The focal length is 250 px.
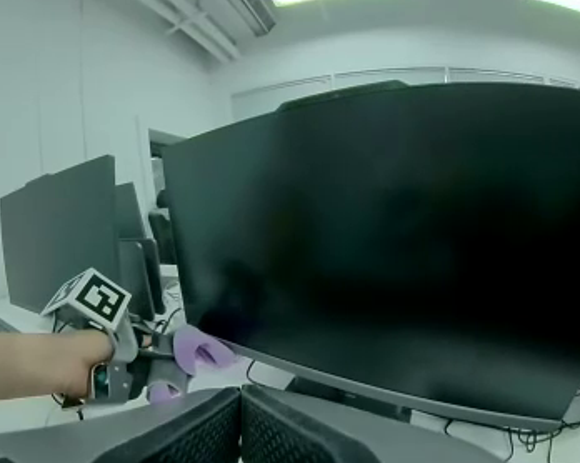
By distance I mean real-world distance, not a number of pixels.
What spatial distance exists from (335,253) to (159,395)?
0.288m

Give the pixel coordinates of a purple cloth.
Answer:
(200, 352)

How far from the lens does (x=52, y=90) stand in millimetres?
1034

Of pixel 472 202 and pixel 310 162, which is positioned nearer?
pixel 472 202

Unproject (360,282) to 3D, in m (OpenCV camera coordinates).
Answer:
(0.072, 0.049, 0.250)

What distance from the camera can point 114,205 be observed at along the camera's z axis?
0.353 m

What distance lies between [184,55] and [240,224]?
2983mm

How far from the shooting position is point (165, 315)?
2.146 feet

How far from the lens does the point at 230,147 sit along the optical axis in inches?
11.65

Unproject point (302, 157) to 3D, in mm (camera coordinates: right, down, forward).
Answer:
(14, -75, 258)

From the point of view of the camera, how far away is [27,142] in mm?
912

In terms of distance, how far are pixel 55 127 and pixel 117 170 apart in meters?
0.537

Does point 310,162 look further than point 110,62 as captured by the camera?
No

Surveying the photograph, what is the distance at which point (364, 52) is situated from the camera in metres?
2.452

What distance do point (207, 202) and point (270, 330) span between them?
19.2cm

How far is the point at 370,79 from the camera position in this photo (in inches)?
98.22

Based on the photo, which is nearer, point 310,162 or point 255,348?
point 310,162

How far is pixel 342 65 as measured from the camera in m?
2.528
